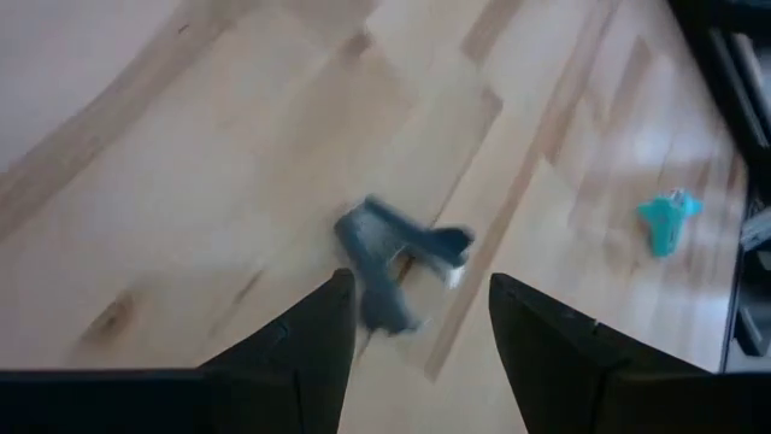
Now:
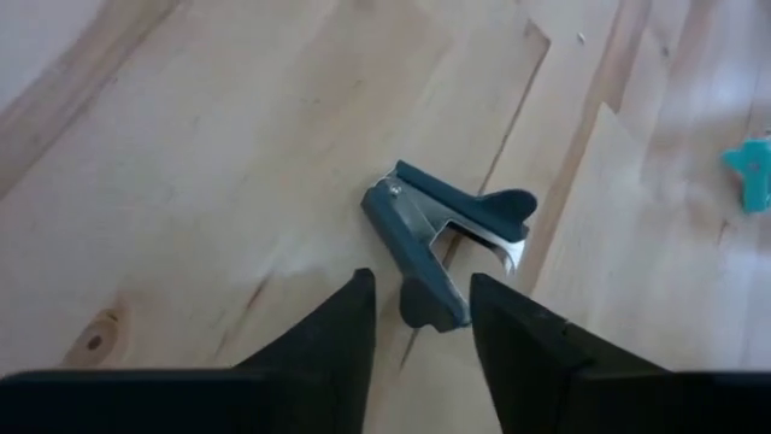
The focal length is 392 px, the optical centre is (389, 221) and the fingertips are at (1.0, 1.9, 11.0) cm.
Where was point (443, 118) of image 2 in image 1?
[408, 161]
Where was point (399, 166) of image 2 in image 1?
[367, 200]
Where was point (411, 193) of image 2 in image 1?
[376, 222]
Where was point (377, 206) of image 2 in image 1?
[347, 230]
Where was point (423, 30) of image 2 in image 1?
[394, 89]
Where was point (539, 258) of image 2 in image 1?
[477, 281]
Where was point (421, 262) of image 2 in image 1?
[378, 277]
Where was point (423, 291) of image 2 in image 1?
[379, 301]
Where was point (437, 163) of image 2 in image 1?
[402, 197]
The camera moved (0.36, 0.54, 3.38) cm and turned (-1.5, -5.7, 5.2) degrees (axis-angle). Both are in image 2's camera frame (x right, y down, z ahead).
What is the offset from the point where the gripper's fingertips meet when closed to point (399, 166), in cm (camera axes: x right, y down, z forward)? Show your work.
Same point in image 1: (367, 200)
Lens distortion: small
Corrected for the turn = (367, 200) rotated by (1.5, 5.7, -5.2) degrees = (404, 190)
Shift in y = 190 − 166 = 24 px
Pixels from centre = 190 − 221 = -31 px
Depth = (focal length × move down − pixels from centre × move ahead) / shift = (392 × 0.54 − (-31) × 3.38) / 24 = (211.68 − (-104.78)) / 24 = 316.46 / 24 = 13.2 cm
Right of the camera = (x − centre x) × depth / focal length = (399 − 389) × 13.2 / 392 = 0.3 cm
Down from the camera = (y − centre y) × depth / focal length = (166 − 221) × 13.2 / 392 = -1.9 cm
From the fingertips = (right, down, depth) − fingertips = (0.3, -1.9, 13.2) − (1.0, 1.9, 11.0) = (-0.7, -3.8, 2.2) cm
Between the fingers? no
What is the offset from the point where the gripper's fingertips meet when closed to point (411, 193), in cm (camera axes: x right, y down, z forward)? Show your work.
Same point in image 1: (376, 222)
Lens distortion: small
Corrected for the turn = (376, 222) rotated by (1.5, 5.7, -5.2) degrees = (415, 211)
Shift in y = 211 − 193 = 18 px
Pixels from centre = 211 − 221 = -10 px
Depth = (focal length × move down − pixels from centre × move ahead) / shift = (392 × 0.54 − (-10) × 3.38) / 18 = (211.68 − (-33.8)) / 18 = 245.48 / 18 = 13.6 cm
Right of the camera = (x − centre x) × depth / focal length = (411 − 389) × 13.6 / 392 = 0.8 cm
Down from the camera = (y − centre y) × depth / focal length = (193 − 221) × 13.6 / 392 = -1.0 cm
From the fingertips = (right, down, depth) − fingertips = (0.8, -1.0, 13.6) − (1.0, 1.9, 11.0) = (-0.2, -2.9, 2.6) cm
Between the fingers? no
